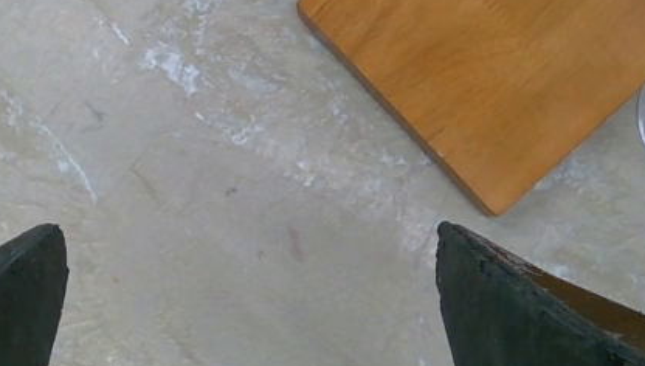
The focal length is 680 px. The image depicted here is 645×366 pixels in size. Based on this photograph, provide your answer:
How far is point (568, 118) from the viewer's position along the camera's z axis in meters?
0.275

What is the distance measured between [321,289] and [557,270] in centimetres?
9.8

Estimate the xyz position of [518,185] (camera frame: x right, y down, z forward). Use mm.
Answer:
(76, 0, 274)

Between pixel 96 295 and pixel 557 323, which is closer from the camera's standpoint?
pixel 557 323

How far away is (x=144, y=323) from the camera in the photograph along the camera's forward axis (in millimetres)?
293

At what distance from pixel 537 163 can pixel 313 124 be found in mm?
93

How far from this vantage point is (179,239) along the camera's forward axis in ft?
0.966

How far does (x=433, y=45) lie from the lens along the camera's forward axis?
27.7 centimetres

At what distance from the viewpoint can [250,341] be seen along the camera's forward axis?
29.2 cm

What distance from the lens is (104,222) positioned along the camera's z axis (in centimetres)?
29.5

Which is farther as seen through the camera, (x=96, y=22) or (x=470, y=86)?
(x=96, y=22)

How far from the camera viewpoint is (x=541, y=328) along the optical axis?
0.099 metres

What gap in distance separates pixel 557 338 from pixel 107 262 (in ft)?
0.777

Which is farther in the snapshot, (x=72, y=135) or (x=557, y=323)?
(x=72, y=135)

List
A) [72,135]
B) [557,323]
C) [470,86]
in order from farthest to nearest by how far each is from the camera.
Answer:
[72,135], [470,86], [557,323]

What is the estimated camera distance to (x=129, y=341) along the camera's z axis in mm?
292

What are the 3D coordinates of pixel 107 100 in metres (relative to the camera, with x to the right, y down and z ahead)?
(-0.098, -0.038, 0.297)

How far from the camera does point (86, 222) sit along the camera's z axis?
295 millimetres

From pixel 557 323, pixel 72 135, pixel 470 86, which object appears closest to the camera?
pixel 557 323

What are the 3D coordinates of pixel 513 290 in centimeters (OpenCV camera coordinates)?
(2.9, 1.6, 10.9)

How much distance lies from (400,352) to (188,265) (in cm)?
9.7

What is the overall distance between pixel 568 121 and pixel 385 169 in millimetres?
75

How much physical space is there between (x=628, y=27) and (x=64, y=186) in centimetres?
24.8
